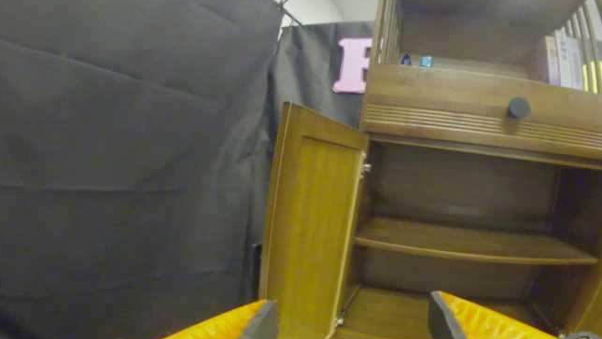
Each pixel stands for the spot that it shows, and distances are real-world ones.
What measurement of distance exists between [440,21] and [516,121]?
60.2 centimetres

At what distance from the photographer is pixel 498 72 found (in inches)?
28.44

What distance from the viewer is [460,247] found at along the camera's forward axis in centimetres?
50.2

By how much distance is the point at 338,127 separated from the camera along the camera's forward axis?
1.492 ft

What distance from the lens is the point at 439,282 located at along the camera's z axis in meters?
0.800

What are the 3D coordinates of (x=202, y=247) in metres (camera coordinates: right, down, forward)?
(-0.409, 0.362, 1.135)

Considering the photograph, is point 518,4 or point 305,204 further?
point 518,4

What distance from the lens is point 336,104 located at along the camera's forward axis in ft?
4.312

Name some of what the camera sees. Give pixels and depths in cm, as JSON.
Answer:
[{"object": "brown wooden shoe cabinet", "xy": [494, 119], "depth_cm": 43.6}]

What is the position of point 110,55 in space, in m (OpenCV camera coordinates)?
(-0.661, -0.410, 0.788)

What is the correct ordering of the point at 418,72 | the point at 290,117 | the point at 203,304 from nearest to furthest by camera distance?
the point at 290,117
the point at 418,72
the point at 203,304

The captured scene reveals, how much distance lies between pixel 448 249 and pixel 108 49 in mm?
1152

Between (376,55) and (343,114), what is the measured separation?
29.70 inches

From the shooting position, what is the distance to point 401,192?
0.826m

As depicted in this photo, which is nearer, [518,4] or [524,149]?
[524,149]

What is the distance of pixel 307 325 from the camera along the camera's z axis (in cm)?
47.9

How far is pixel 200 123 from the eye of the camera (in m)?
1.126

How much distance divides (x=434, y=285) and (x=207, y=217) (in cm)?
88.5
